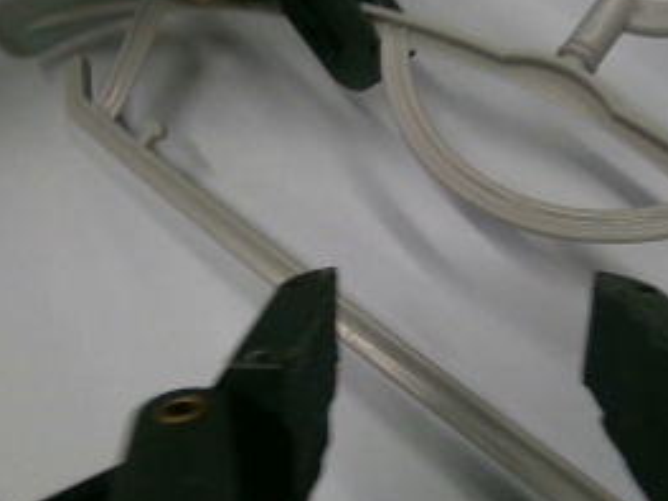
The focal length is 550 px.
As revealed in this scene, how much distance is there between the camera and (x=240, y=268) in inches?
7.95

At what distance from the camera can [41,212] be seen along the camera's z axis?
23.2 cm

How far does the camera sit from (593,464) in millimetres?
144

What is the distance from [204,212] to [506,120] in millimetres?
125

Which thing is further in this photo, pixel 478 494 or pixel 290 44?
pixel 290 44

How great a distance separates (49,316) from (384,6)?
0.514ft

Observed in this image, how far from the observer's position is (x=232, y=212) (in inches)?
8.54

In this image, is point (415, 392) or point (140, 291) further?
point (140, 291)

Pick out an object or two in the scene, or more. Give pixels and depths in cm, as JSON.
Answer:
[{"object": "bottom bar", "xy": [430, 377], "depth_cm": 16.5}]

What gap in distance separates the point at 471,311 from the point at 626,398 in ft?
0.316

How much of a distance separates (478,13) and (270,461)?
0.827ft

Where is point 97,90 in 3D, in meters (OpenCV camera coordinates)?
(-0.106, -0.073, 0.269)

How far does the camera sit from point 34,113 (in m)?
0.267

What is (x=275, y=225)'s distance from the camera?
8.28 inches

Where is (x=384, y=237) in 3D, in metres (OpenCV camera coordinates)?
(0.019, -0.004, 0.199)

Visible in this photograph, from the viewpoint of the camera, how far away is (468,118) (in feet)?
0.744

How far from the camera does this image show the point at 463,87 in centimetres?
23.7

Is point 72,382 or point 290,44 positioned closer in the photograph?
point 72,382
